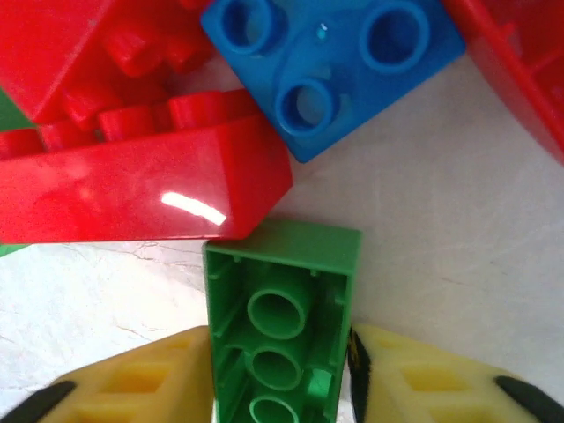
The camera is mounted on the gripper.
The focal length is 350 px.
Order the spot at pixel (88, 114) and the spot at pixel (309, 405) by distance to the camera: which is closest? The spot at pixel (88, 114).
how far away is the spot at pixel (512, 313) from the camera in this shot 8.1 centimeters.
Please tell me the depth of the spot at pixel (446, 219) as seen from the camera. 7.8 centimeters.
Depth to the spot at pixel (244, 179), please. 6.1 centimeters.
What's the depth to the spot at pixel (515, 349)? 8.4 centimeters.
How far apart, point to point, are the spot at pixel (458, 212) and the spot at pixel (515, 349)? 3.9 centimeters.
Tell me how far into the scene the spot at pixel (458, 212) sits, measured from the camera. 7.7 centimeters.
